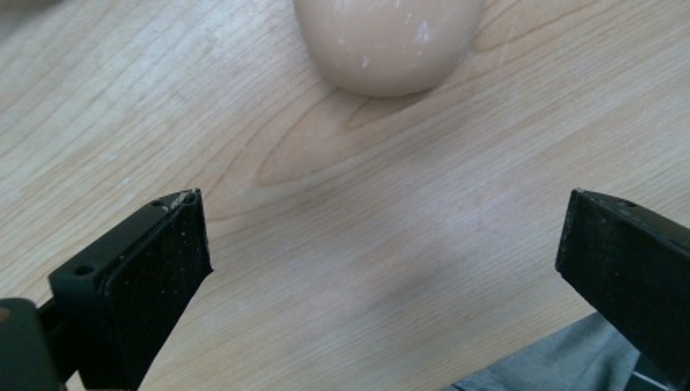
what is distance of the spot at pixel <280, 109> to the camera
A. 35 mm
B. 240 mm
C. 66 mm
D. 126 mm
D
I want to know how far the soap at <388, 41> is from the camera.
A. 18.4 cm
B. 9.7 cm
B
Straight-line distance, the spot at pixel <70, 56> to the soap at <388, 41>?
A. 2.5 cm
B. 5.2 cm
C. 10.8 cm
C
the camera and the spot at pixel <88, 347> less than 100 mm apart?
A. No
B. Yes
B
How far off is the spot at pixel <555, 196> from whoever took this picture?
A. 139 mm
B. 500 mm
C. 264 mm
A
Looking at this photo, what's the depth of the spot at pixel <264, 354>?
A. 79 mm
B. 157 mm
B
